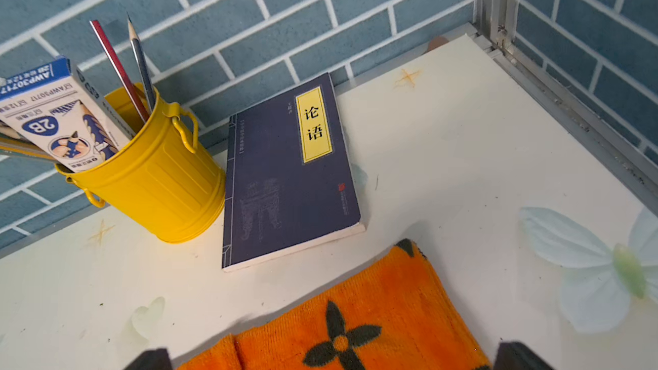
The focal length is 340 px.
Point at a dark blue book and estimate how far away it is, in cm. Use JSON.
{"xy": [293, 202], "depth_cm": 31.5}
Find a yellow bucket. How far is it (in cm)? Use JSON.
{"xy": [161, 179], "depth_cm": 29.2}
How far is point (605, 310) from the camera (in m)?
0.21
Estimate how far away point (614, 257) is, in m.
0.22
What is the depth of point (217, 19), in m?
0.34
